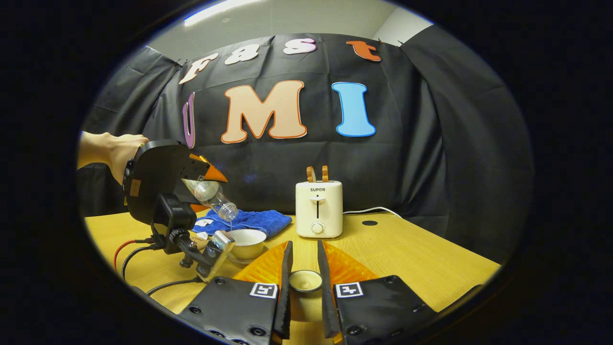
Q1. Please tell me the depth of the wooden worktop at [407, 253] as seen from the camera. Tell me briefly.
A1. Maybe 24.2 centimeters.

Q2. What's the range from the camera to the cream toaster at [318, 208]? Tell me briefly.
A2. Maybe 37.7 centimeters.

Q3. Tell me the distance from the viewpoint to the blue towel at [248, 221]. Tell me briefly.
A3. Approximately 44.1 centimeters.

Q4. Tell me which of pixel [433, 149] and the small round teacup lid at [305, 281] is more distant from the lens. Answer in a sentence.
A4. Pixel [433, 149] is farther.

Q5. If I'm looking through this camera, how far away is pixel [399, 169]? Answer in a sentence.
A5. It's 56.5 centimeters away.

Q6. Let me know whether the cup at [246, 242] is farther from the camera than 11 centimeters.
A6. Yes

